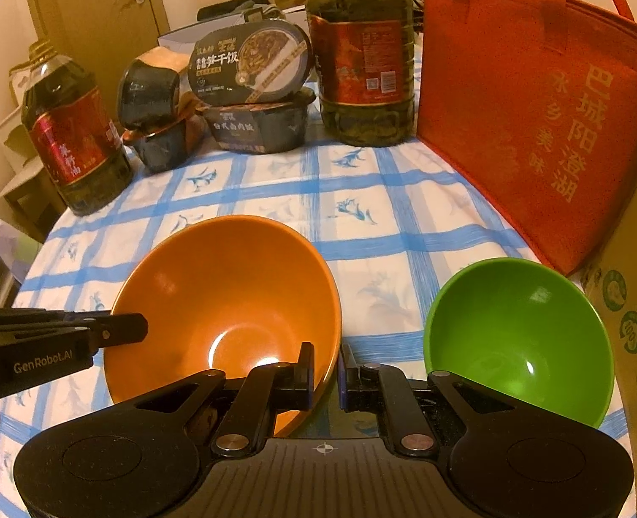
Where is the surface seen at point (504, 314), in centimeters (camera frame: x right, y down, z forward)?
(15.4, 4.4, 22.6)

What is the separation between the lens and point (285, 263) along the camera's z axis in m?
0.190

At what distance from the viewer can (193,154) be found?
0.533 m

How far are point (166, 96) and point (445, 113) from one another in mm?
422

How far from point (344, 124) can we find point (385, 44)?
146mm

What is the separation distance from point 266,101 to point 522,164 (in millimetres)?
353

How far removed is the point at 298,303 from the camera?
7.65 inches

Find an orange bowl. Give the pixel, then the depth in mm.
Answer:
(228, 309), 213 mm

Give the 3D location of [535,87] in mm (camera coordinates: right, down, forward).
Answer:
(208, -170, 218)

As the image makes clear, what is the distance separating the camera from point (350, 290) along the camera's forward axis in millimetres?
303

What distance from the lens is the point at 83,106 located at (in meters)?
0.371

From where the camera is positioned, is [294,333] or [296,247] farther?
[294,333]

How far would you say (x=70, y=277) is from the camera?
370mm

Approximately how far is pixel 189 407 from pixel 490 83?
1.270 ft

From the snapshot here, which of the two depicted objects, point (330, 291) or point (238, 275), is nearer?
point (330, 291)

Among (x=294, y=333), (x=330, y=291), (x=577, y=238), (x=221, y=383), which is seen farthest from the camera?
(x=577, y=238)

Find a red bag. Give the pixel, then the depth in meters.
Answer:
(548, 110), 0.217 meters

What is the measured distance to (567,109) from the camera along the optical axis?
0.639 ft

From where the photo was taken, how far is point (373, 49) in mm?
360
